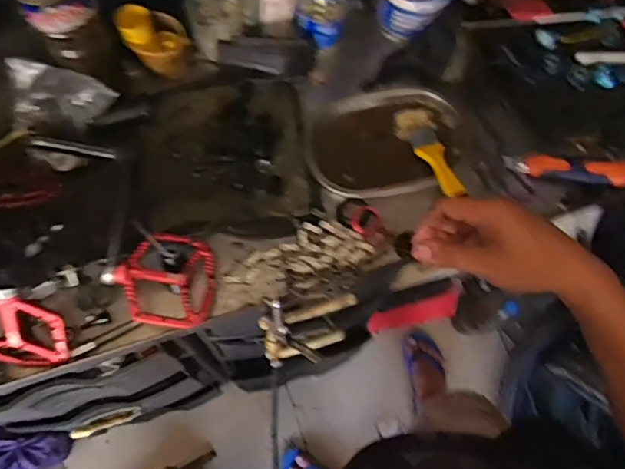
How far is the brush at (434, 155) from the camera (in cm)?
72.1
